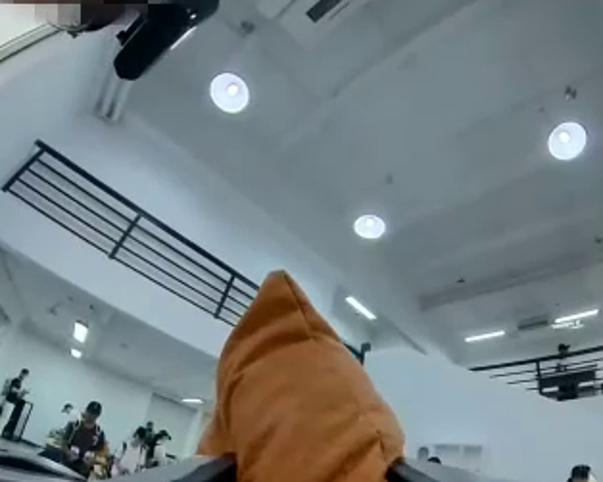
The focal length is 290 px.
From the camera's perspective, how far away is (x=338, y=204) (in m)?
6.000

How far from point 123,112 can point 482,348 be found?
10.675 m

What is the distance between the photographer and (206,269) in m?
3.999

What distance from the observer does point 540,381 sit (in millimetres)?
3962

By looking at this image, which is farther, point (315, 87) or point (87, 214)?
point (315, 87)

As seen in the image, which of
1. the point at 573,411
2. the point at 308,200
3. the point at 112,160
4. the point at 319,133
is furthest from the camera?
the point at 308,200

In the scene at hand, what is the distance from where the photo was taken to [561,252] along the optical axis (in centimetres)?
500.8

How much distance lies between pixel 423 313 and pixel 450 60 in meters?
6.249

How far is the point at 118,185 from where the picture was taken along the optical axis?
391.0 cm

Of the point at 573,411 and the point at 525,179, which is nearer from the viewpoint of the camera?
the point at 573,411

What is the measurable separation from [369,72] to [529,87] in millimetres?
2300

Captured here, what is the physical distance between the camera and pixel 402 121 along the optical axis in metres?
4.547

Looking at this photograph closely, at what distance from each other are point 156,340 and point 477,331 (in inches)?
330.55

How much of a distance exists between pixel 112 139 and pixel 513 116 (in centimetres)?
604.4

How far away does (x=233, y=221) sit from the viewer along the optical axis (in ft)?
16.529

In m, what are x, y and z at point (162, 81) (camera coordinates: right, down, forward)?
(-2.281, -2.747, 4.598)

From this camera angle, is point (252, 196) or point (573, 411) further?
point (252, 196)

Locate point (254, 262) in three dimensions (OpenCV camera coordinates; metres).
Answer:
(-0.795, 0.341, 4.904)

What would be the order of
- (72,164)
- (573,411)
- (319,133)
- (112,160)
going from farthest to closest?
(319,133)
(112,160)
(72,164)
(573,411)

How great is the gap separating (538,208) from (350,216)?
3713 millimetres

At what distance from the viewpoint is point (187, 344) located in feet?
10.846

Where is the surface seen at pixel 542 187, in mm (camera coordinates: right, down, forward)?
(4220, -1189, 4395)

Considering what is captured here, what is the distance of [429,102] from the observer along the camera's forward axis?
13.849 ft
